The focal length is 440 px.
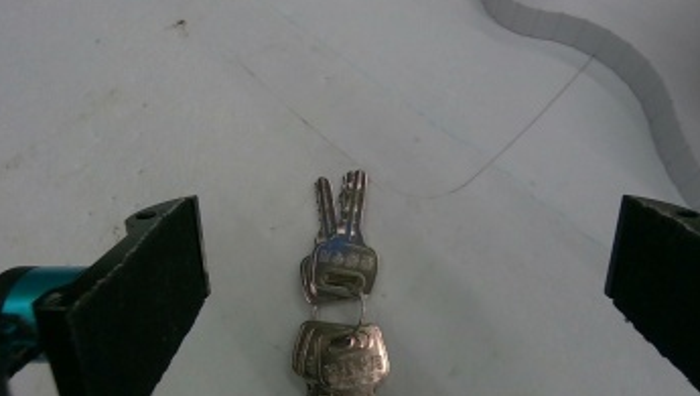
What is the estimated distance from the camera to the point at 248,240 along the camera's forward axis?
17.4 centimetres

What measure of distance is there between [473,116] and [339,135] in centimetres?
5.8

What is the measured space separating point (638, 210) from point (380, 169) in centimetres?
10.8

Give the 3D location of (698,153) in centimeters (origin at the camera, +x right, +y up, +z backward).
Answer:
(12.8, 1.6, -15.8)

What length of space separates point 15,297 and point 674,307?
10.9cm

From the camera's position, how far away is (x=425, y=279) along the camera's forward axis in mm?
161

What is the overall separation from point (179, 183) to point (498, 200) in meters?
0.131

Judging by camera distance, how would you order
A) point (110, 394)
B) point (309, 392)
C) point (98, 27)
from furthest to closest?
point (98, 27) → point (309, 392) → point (110, 394)

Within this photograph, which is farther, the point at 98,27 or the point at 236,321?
the point at 98,27

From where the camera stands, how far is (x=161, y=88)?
0.212 metres

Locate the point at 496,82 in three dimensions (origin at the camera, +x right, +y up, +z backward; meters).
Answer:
(0.065, 0.051, -0.194)

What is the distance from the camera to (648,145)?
17.4cm

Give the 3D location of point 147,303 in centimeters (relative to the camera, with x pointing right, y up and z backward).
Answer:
(-3.3, -1.7, -7.3)

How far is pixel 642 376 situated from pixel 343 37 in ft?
0.601

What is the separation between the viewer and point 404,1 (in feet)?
0.724

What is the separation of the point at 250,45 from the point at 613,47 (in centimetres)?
16.6

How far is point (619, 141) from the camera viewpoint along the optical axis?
175mm

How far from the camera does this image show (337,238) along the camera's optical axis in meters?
0.166

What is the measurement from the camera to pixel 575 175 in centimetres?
17.1

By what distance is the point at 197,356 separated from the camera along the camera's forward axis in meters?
0.156

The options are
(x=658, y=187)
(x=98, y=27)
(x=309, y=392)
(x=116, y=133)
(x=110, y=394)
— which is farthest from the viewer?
(x=98, y=27)

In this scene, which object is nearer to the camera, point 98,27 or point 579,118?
point 579,118

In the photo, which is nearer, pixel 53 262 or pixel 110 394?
pixel 110 394
